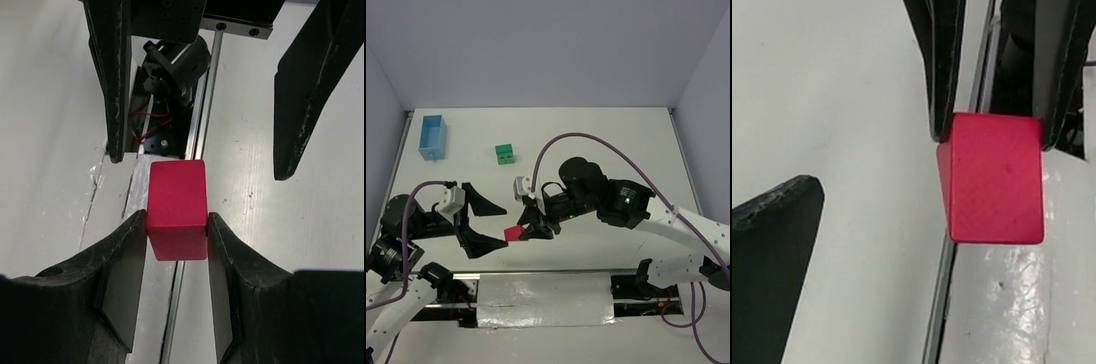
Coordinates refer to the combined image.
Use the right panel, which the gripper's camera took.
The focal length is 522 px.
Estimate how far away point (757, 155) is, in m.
0.503
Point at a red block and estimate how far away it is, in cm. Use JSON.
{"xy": [991, 176], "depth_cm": 16.1}
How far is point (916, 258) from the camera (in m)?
0.471
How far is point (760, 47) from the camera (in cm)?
59.2
